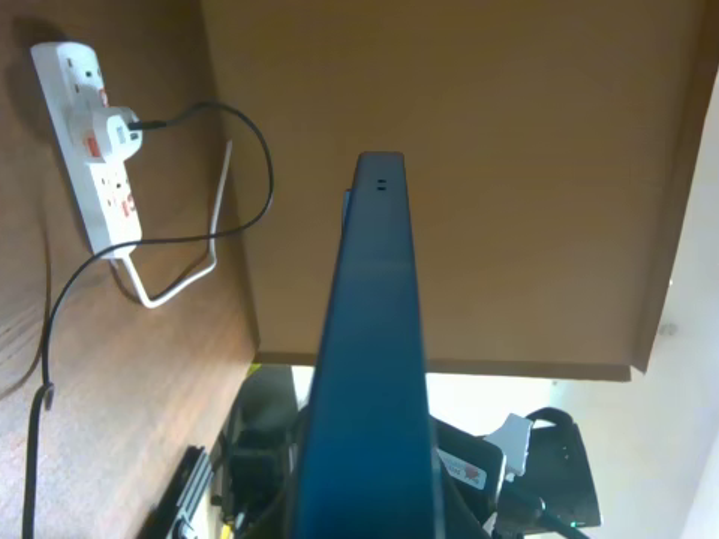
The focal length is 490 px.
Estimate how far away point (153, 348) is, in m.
0.617
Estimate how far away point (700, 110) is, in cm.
77.0
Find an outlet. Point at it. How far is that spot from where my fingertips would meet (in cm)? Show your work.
Where the fingertips would meet: pixel (377, 442), depth ~ 9.5 cm
Outlet: pixel (68, 62), depth ~ 43.0 cm
Forward = object depth - fingertip depth = 43.0 - 9.5 = 33.5 cm
Right of the fingertips ~ -28.0 cm
Down from the fingertips ~ -22.0 cm
Straight-line distance = sqrt(forward**2 + right**2 + down**2) = sqrt(33.5**2 + (-28.0)**2 + (-22.0)**2) = 48.9 cm
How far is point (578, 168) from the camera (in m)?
0.832
